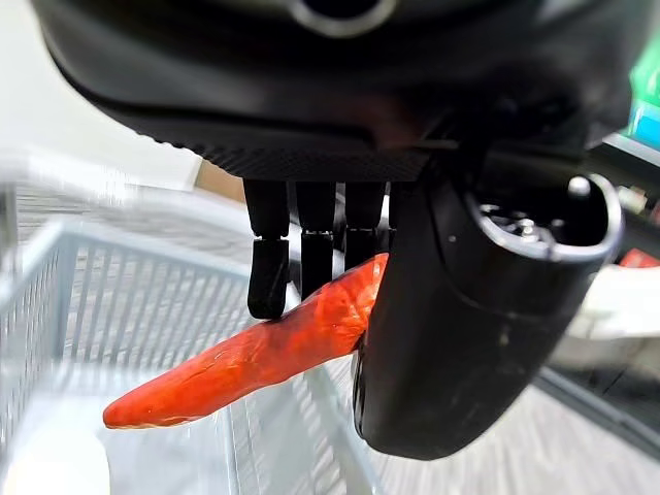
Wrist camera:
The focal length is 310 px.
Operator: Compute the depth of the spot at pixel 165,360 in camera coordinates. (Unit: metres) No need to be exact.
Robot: 0.36
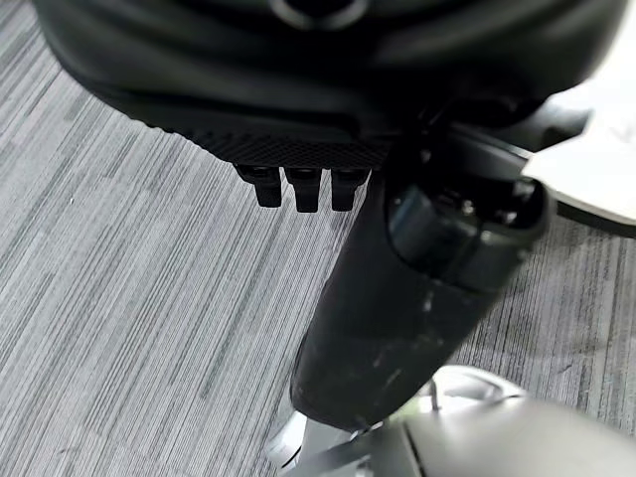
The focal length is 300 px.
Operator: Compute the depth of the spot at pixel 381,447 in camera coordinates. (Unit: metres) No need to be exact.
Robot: 0.13
